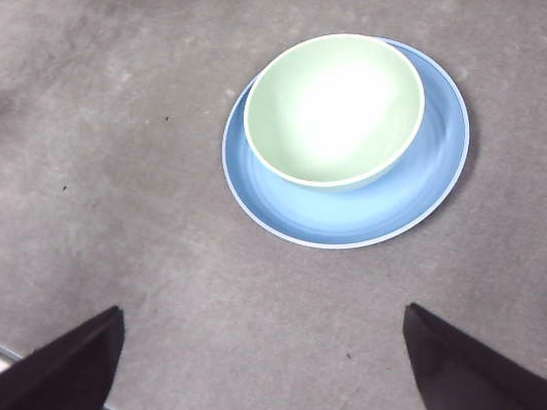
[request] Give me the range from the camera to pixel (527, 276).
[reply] 32.9 centimetres
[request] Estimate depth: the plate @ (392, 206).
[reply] 36.6 centimetres
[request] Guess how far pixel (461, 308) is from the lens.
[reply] 33.0 centimetres
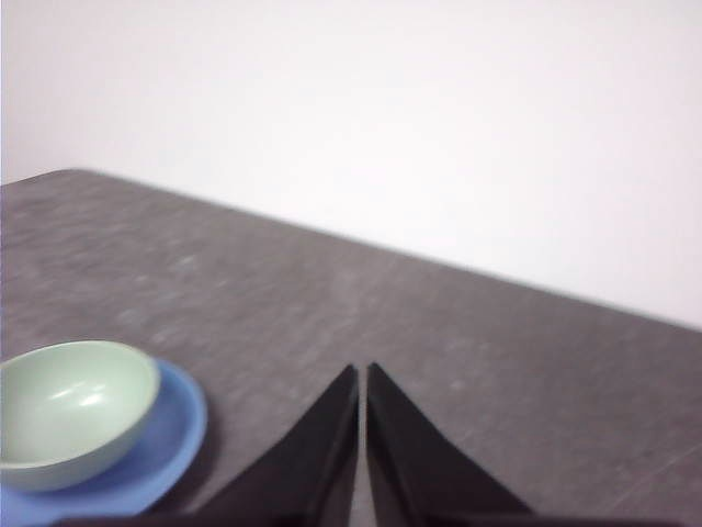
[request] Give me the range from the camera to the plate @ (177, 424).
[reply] 43.4 centimetres
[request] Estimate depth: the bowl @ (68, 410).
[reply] 42.6 centimetres
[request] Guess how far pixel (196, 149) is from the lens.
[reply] 87.6 centimetres
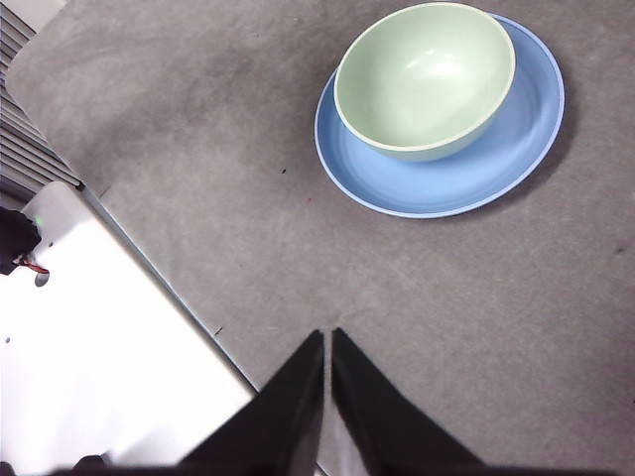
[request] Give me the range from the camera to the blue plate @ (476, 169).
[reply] 36.3 centimetres
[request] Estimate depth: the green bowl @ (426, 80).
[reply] 39.9 centimetres
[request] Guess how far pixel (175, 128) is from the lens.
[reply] 49.0 centimetres
